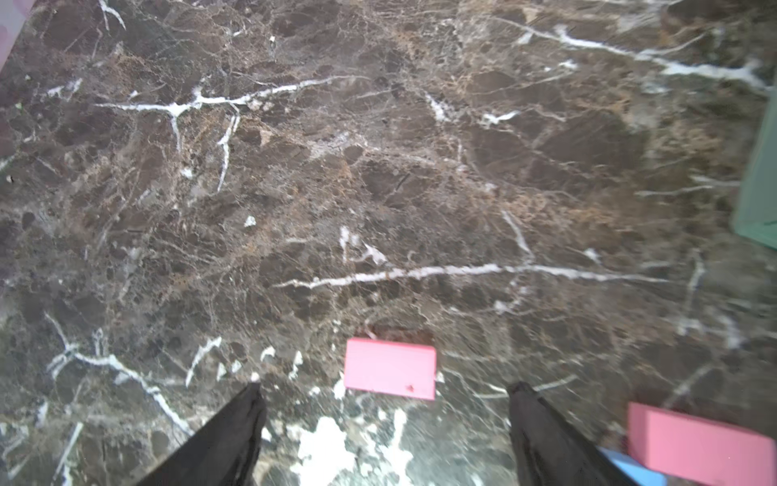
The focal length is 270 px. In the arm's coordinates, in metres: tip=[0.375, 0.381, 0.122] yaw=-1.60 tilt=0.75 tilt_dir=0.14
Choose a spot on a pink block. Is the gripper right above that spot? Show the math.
Pink block: at (390, 375)
Going straight down, the gripper lands at: (407, 365)
Gap right in the picture ≈ -0.011 m
Gap up in the picture ≈ -0.006 m
Picture right, in the arm's axes = (cos(yaw), sin(yaw)) = (cos(-1.60), sin(-1.60)) = (-0.029, -1.000)
Picture up, in the arm's axes = (-sin(yaw), cos(yaw)) = (1.000, -0.029)
Move = gap right × picture right + gap up × picture up = -0.011 × (-0.029, -1.000) + (-0.006) × (1.000, -0.029) = (-0.006, 0.011) m
New position = tip + move = (0.375, 0.381) + (-0.006, 0.011) = (0.369, 0.392) m
Length of the move = √((-0.006)² + 0.011²) = 0.013 m
Lined up (within 0.02 m)? 0.013 < 0.02, so yes
